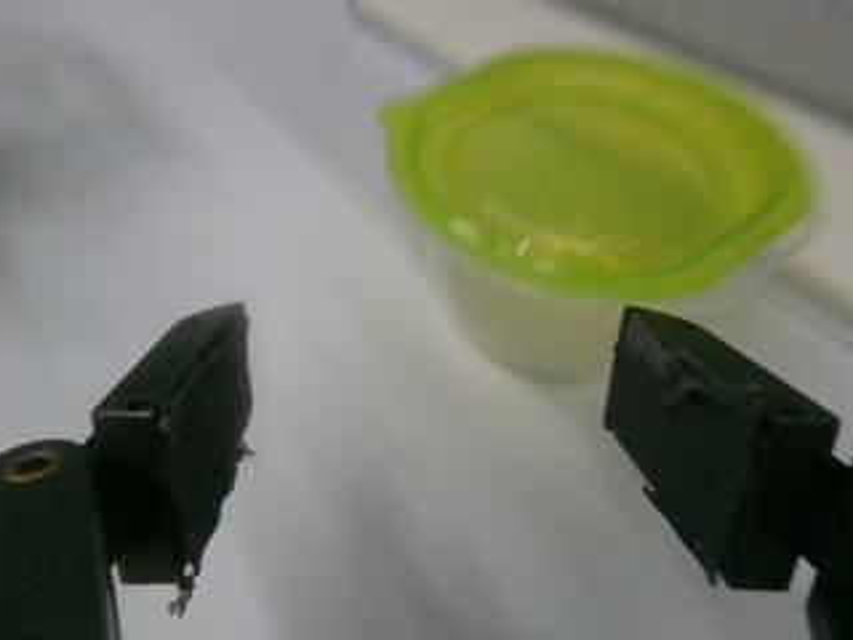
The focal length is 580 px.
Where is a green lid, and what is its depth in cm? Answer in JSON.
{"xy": [582, 164], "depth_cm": 16.1}
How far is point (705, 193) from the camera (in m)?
0.148
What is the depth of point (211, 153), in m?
0.277
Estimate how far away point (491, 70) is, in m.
0.185
